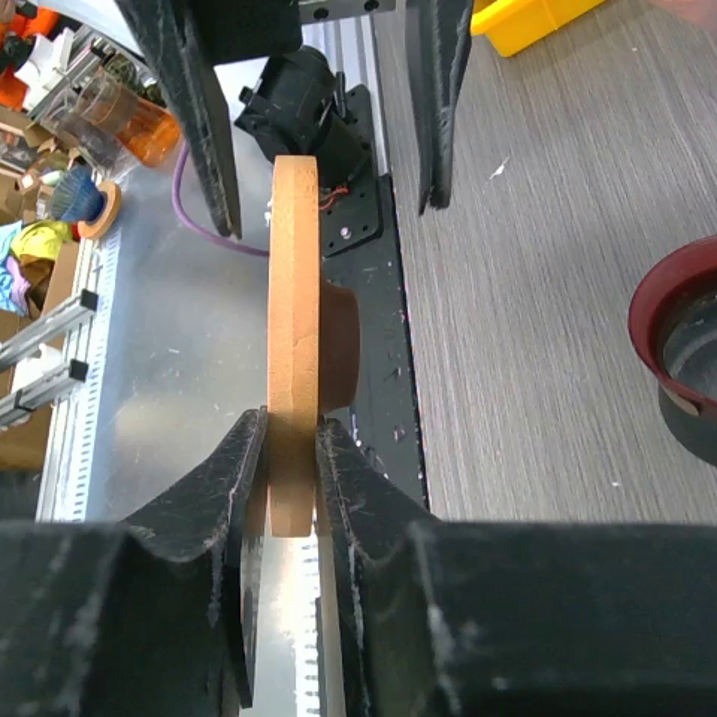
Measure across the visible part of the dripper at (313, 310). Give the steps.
Physical size ≈ 9.4 cm
Opposite edges: (310, 527), (316, 161)
Size in pixels = √((316 − 310)² + (527 − 161)²) = 366 px
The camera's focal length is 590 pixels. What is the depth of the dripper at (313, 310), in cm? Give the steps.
Depth = focal length × physical size ÷ size in pixels = 590 × 9.4 ÷ 366 = 15.2 cm
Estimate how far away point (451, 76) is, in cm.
18.4
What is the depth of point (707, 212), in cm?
37.3
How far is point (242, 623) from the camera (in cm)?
8.1
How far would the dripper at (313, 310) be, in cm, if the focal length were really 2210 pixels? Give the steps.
Depth = focal length × physical size ÷ size in pixels = 2210 × 9.4 ÷ 366 = 56.8 cm
